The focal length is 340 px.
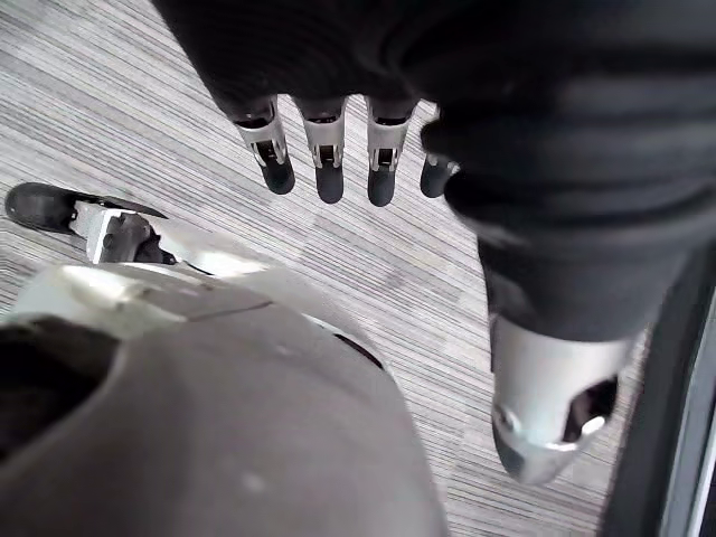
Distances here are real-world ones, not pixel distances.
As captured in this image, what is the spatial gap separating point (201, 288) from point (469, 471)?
2.304 ft

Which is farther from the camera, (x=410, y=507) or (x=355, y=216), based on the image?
(x=355, y=216)

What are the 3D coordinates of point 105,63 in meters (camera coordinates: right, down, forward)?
(-0.397, -0.325, 0.508)

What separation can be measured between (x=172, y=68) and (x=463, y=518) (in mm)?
942

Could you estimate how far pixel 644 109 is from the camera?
0.045 m

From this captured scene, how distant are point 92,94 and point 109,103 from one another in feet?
0.081

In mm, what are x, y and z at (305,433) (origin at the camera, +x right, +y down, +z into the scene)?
(-15, 38, 82)

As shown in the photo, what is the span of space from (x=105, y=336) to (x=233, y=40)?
0.252 ft

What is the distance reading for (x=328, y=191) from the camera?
192 millimetres

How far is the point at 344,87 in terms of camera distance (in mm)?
86

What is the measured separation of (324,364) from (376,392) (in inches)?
1.51

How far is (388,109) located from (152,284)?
0.103 metres

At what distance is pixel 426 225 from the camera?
680 millimetres

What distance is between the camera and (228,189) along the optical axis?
554 mm

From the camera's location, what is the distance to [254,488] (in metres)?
0.065

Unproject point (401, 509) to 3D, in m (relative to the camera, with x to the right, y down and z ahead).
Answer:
(0.008, 0.058, 0.085)

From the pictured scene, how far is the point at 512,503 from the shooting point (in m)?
0.682

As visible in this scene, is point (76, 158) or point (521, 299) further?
point (76, 158)

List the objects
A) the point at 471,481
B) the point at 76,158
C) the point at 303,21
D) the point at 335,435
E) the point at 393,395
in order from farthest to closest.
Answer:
the point at 471,481, the point at 76,158, the point at 393,395, the point at 335,435, the point at 303,21

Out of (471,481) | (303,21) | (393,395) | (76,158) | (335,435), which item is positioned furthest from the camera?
(471,481)

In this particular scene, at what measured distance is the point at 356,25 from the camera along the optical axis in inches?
2.47

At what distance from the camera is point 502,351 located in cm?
8.0
